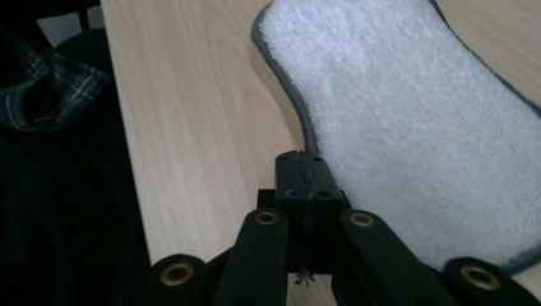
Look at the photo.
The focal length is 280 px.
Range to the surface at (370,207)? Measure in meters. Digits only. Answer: 0.115
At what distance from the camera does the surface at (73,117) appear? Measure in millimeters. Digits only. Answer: 231
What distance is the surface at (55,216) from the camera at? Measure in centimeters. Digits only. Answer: 18.8
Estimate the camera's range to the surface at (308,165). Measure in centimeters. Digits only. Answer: 9.2
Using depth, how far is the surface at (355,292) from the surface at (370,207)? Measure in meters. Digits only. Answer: 0.059
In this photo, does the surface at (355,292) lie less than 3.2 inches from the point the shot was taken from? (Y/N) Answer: Y
